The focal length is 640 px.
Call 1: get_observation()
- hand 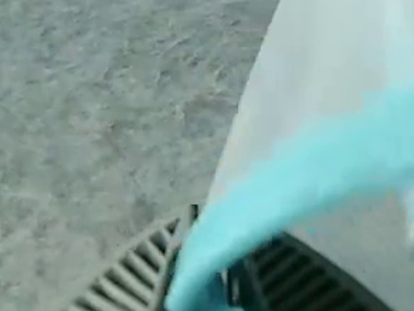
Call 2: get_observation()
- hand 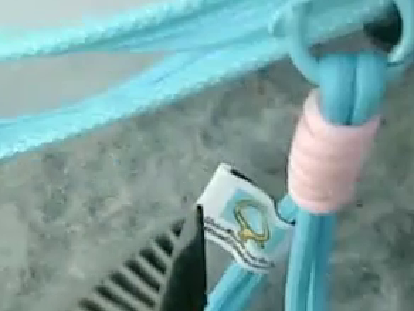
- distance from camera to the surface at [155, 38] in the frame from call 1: 270 mm.
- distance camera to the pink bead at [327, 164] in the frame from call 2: 123 mm.
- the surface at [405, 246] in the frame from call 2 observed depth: 180 mm.
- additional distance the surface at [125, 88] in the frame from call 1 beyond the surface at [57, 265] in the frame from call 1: 36 mm.
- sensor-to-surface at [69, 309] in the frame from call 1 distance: 96 mm.
